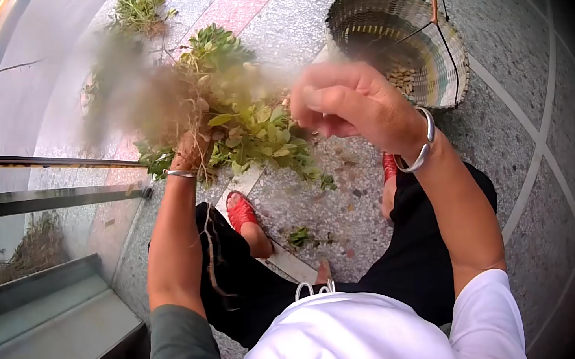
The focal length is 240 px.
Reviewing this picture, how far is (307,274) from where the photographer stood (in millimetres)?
745

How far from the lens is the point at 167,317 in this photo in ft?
0.742

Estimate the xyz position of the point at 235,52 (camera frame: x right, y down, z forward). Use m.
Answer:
(-0.174, -0.431, 0.728)

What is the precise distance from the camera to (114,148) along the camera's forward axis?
842 mm

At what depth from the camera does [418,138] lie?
0.557ft

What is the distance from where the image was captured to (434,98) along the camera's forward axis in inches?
22.93

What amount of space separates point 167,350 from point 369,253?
0.673 metres

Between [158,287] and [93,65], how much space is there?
112.6 centimetres

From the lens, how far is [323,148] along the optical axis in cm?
74.0

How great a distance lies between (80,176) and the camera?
34.64 inches

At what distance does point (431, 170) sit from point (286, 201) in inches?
23.07

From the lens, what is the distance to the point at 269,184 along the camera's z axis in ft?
2.501

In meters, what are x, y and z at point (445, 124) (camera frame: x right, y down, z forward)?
(0.532, -0.190, 0.674)

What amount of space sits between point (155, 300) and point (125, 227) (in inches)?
30.03

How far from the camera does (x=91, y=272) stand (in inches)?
32.30

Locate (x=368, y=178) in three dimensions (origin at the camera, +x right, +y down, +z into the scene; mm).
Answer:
(251, -5, 724)

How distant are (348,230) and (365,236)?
0.060 m

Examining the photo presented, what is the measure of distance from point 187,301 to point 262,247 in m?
0.383

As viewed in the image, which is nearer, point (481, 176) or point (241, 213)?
point (481, 176)

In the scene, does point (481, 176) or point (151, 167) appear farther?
point (151, 167)
